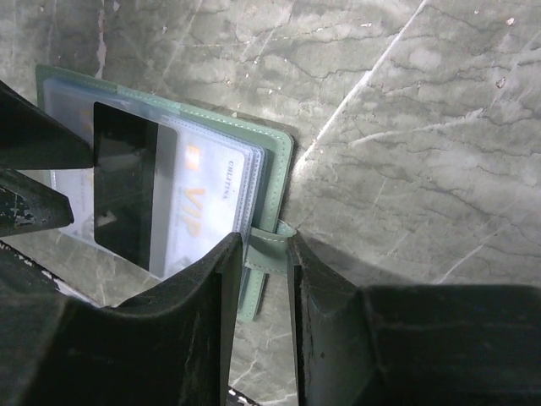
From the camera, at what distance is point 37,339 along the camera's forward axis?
3.1 centimetres

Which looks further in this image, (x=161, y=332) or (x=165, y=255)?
(x=165, y=255)

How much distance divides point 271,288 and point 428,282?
0.248ft

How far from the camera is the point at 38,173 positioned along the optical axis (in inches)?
8.39

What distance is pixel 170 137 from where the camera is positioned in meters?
0.16

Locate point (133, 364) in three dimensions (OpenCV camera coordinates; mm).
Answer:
(-21, 23, 47)

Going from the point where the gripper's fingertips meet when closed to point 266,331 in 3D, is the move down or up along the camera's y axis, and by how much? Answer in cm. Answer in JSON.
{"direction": "down", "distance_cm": 5.6}

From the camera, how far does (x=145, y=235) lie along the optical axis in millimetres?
182

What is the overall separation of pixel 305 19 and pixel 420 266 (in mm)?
109

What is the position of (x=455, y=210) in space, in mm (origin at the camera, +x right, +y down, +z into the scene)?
(68, 4, 126)

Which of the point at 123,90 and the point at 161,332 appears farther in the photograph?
the point at 123,90

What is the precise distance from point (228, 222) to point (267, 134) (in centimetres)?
4.5

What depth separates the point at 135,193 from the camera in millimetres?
175

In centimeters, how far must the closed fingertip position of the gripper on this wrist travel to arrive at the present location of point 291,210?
1.6

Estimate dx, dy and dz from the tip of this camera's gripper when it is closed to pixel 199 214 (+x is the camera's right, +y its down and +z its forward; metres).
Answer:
(-0.035, -0.010, 0.014)

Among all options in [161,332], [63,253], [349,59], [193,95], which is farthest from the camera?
[63,253]

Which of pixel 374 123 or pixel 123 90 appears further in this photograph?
pixel 123 90

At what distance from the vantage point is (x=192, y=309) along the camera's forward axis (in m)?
0.07

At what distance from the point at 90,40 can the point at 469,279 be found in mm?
213

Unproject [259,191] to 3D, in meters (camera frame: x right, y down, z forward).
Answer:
(-0.008, -0.004, 0.151)

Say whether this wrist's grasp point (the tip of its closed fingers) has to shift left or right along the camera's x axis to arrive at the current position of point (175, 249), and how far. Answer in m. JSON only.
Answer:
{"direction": "left", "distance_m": 0.051}

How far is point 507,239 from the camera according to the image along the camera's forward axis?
12.2cm

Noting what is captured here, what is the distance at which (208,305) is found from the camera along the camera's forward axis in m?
0.08

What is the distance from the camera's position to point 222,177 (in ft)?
0.50

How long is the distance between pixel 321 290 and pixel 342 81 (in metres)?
0.08

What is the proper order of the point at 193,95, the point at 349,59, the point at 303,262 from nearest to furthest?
the point at 303,262 < the point at 349,59 < the point at 193,95

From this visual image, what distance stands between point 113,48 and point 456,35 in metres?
0.15
